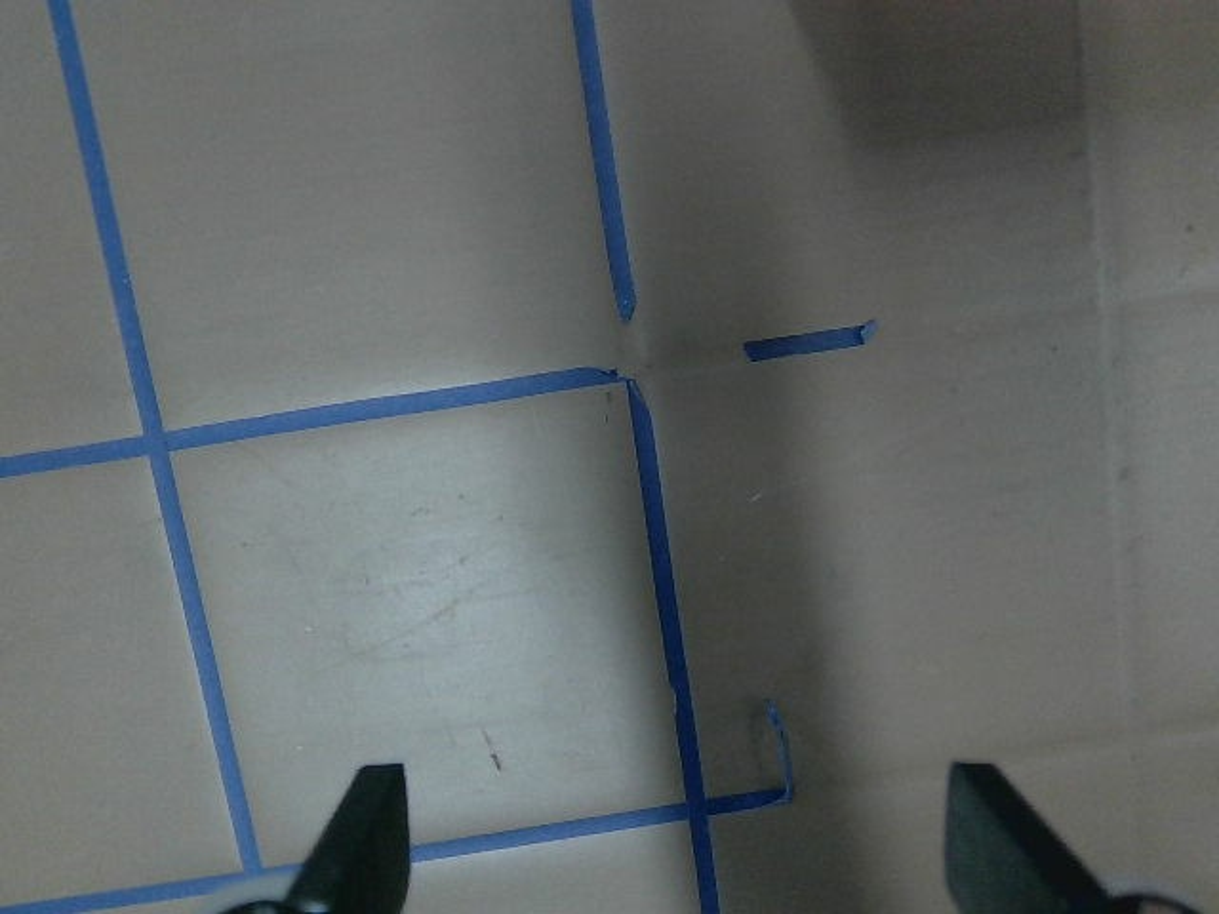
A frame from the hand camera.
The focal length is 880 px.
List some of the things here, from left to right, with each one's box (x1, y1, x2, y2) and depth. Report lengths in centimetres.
- blue tape strip: [0, 438, 147, 478], 43.8 cm
- blue tape strip: [411, 804, 688, 863], 47.7 cm
- blue tape strip: [709, 788, 789, 817], 47.9 cm
- blue tape strip: [743, 320, 878, 362], 44.4 cm

